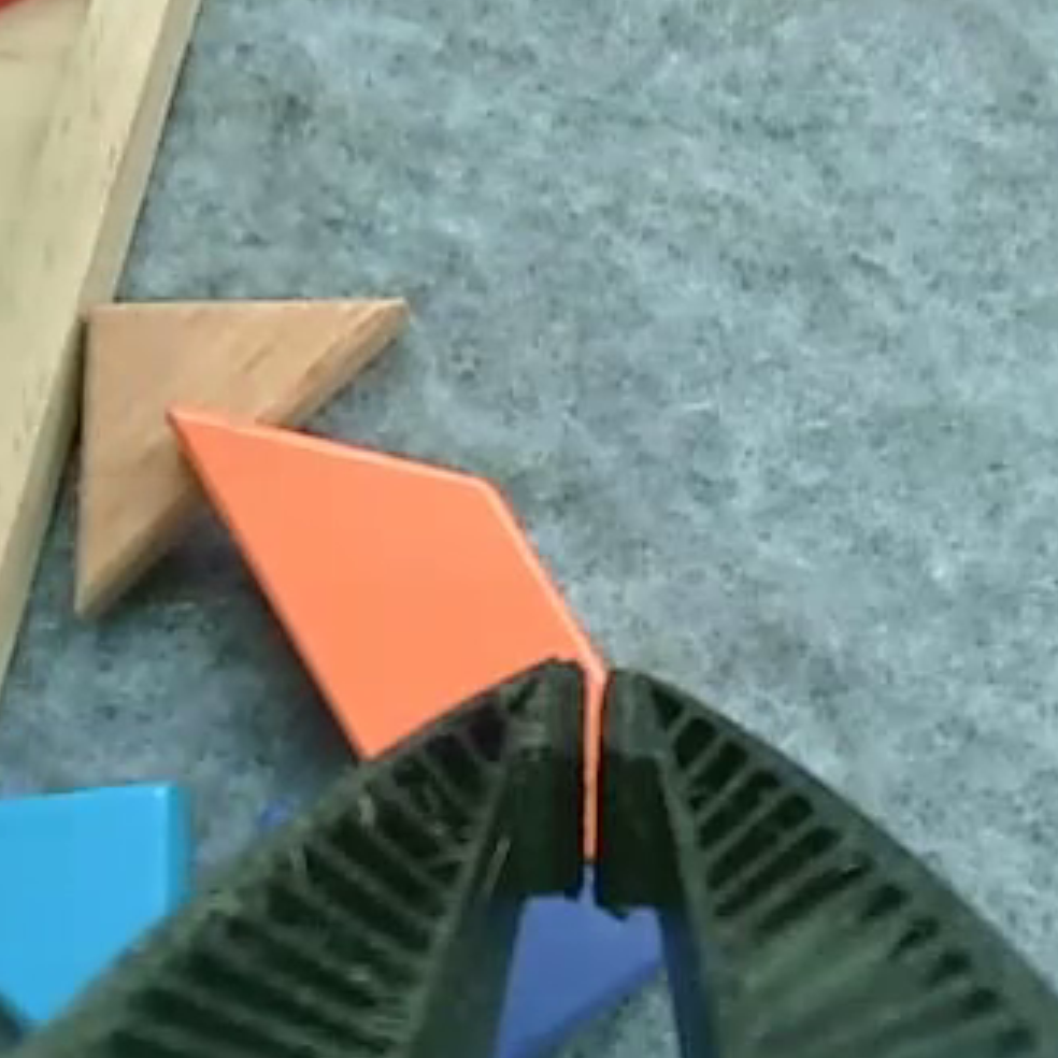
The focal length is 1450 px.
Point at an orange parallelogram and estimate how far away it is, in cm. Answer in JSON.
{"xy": [385, 569], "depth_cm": 14.8}
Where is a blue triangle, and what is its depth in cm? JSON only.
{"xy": [30, 882], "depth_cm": 14.0}
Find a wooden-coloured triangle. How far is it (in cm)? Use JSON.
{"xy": [153, 362], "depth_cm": 16.0}
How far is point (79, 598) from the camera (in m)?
0.153
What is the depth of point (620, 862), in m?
0.115
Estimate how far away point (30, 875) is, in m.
0.141
